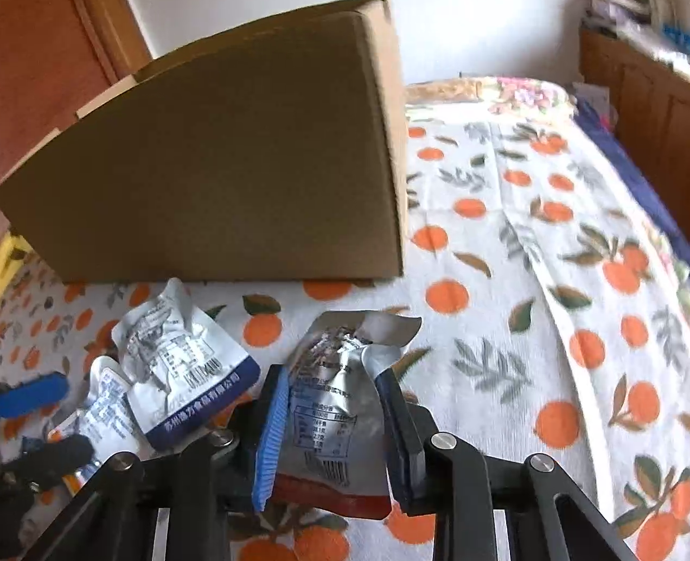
Prompt: the depth at the point at x=134, y=123?
Response: roughly 10.5 centimeters

Prompt: Depth check: is the point at x=164, y=327 in front of the point at x=166, y=171 from the camera's point of view?
Response: nope

Prompt: Now find how far the point at x=362, y=224 is from the point at x=220, y=174.
Response: roughly 6.3 centimeters

